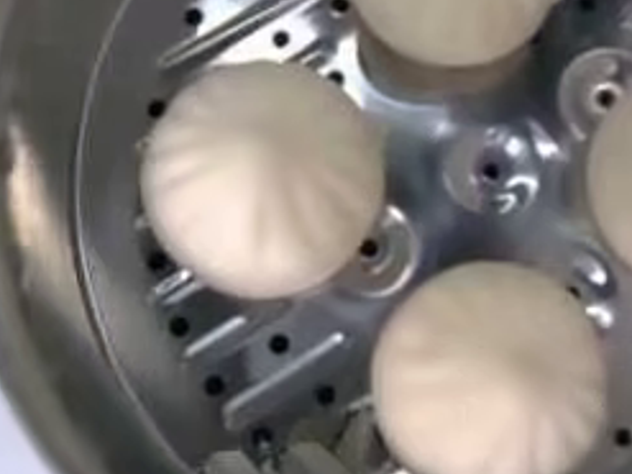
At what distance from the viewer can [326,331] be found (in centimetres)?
29.5

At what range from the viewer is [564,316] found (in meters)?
0.25

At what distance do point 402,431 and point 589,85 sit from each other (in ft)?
0.46

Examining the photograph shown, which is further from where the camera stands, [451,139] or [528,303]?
[451,139]

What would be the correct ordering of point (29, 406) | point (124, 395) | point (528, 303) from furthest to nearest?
point (124, 395) → point (528, 303) → point (29, 406)

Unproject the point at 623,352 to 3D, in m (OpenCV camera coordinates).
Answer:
(0.108, 0.041, 0.282)

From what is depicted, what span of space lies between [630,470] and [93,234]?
200 millimetres

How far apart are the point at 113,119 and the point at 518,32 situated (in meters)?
0.14

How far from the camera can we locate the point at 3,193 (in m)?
0.25

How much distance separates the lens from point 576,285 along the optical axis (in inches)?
11.31

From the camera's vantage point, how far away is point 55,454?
221 mm

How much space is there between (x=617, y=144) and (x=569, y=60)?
0.153 ft

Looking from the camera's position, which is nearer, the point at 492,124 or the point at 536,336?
the point at 536,336

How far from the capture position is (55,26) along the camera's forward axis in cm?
27.4

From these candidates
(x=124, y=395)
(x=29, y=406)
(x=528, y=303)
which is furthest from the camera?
(x=124, y=395)

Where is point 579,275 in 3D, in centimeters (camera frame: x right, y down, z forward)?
(9.4, 1.4, 28.7)

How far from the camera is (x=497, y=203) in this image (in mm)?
294

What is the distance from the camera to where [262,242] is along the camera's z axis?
10.12 inches

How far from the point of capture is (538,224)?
0.29m

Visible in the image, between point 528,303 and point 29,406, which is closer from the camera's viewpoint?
point 29,406

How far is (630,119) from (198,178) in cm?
13.9

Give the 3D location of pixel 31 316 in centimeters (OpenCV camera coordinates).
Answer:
(-7.3, 2.1, 24.2)

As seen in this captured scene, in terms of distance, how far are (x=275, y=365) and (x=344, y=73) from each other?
0.11 metres
